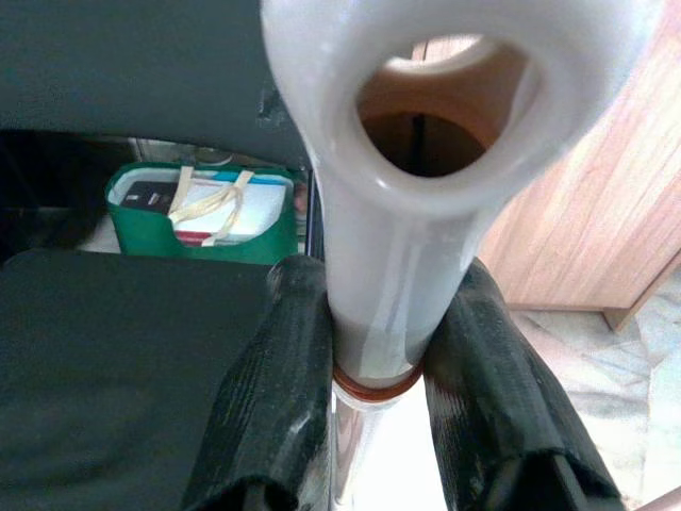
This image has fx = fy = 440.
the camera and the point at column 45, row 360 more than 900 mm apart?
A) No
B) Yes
A) No
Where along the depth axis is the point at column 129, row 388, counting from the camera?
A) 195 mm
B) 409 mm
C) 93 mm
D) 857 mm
B) 409 mm
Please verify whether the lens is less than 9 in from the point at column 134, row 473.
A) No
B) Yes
A) No
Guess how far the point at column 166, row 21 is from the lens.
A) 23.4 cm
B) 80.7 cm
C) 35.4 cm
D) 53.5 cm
C) 35.4 cm
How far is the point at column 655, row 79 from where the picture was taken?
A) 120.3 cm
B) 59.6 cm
B) 59.6 cm
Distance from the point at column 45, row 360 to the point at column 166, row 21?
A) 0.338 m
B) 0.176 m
A) 0.338 m
